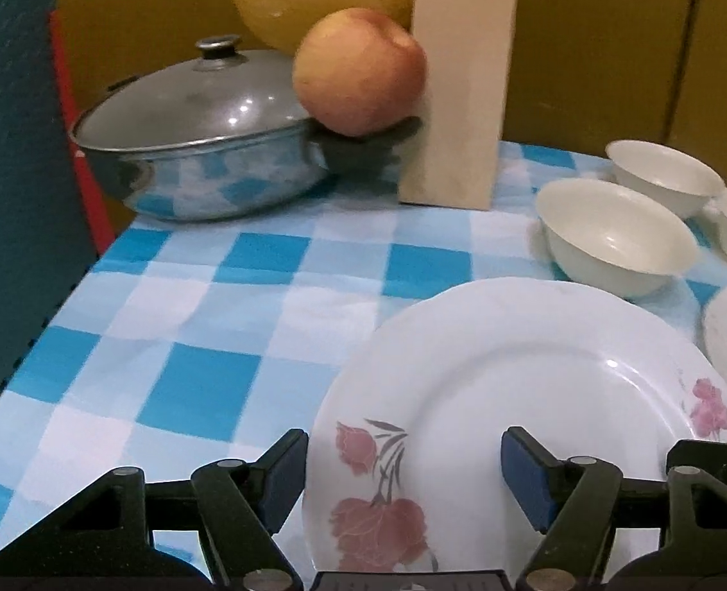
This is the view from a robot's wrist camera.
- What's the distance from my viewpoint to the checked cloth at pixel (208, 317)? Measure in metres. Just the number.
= 0.270
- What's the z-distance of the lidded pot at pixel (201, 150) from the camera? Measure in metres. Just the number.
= 0.278
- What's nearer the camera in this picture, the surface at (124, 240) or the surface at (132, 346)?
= surface at (132, 346)
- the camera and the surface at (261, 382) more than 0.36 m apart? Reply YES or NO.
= NO
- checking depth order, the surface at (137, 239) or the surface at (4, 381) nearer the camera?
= surface at (137, 239)
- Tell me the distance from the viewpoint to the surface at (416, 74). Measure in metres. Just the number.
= 0.260
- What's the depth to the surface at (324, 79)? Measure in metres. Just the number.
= 0.248
